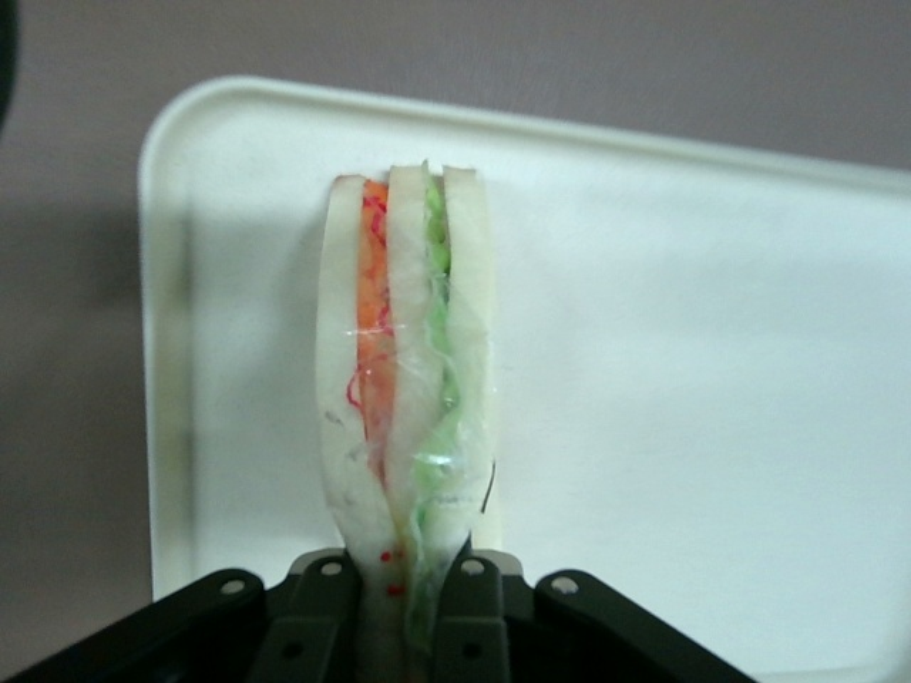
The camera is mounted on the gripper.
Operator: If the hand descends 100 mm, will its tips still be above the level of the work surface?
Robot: no
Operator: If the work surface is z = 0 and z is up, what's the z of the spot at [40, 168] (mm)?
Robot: Measured up from the work surface, the spot at [40, 168] is at 0 mm.
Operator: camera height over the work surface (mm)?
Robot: The camera is 208 mm above the work surface.
